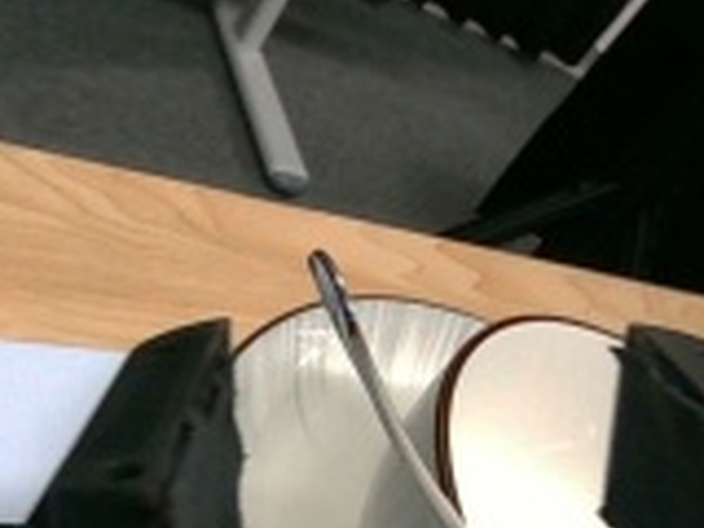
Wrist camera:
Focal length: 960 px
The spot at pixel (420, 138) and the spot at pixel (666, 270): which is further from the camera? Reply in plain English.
The more distant is the spot at pixel (420, 138).
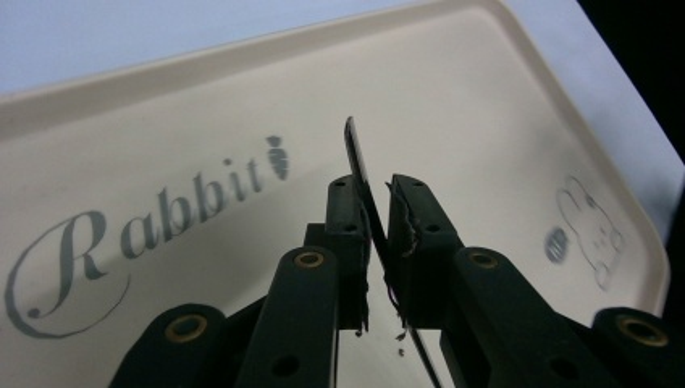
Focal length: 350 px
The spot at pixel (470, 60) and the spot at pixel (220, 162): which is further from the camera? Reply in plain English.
The more distant is the spot at pixel (470, 60).
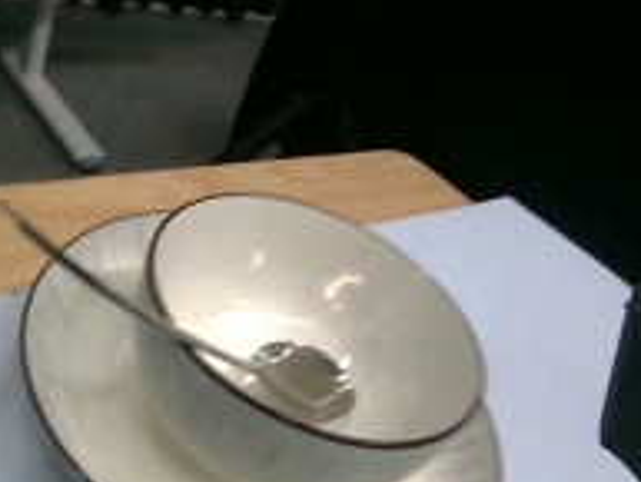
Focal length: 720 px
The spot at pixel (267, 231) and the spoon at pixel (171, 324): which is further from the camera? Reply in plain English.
The more distant is the spot at pixel (267, 231).
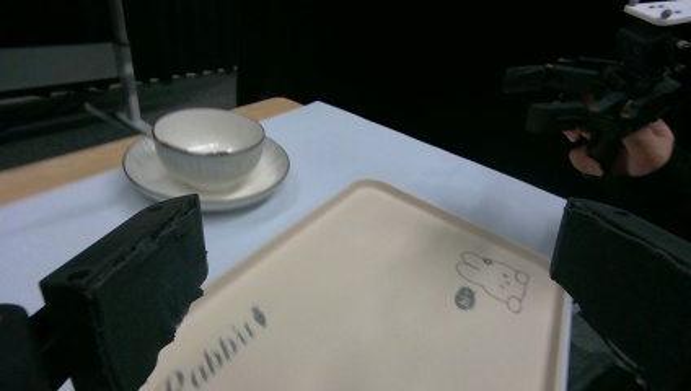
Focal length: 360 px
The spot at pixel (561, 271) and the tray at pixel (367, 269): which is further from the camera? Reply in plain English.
The more distant is the tray at pixel (367, 269).
